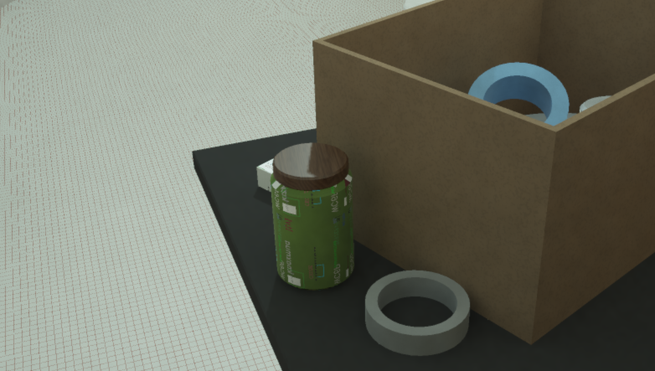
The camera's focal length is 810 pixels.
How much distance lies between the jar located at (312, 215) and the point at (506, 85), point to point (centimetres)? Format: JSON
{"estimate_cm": 31.0}
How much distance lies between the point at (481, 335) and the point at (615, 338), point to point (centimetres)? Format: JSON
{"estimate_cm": 12.3}
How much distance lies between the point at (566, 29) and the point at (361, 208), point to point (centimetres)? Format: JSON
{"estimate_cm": 40.5}
